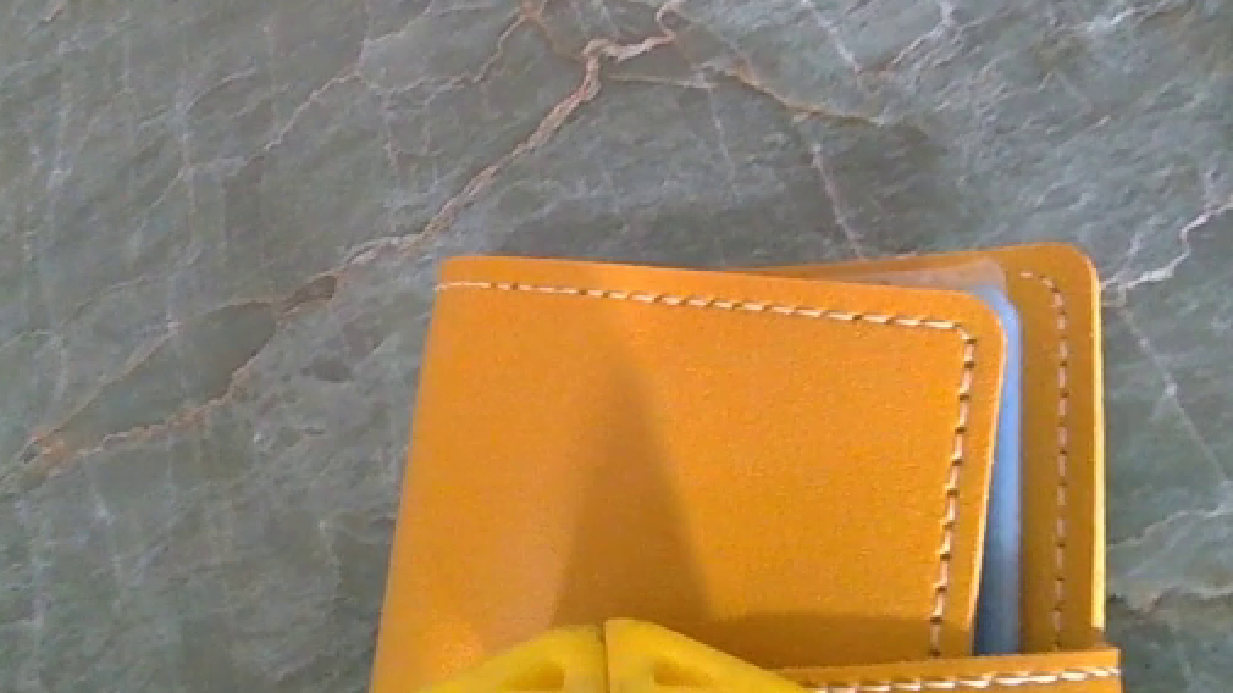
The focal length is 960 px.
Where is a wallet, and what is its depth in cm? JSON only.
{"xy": [821, 469], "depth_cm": 8.5}
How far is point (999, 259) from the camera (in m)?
0.088
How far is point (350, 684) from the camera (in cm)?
11.6
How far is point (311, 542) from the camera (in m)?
0.123
